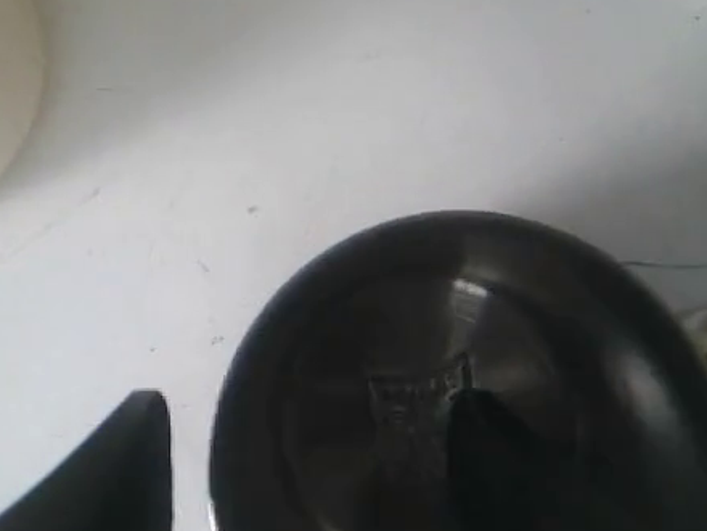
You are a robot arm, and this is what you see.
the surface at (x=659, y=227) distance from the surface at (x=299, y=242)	0.092 m.
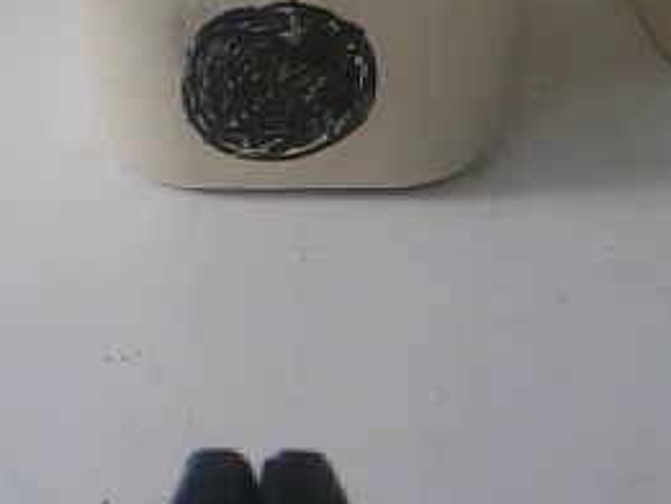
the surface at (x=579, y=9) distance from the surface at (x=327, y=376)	0.276 m.
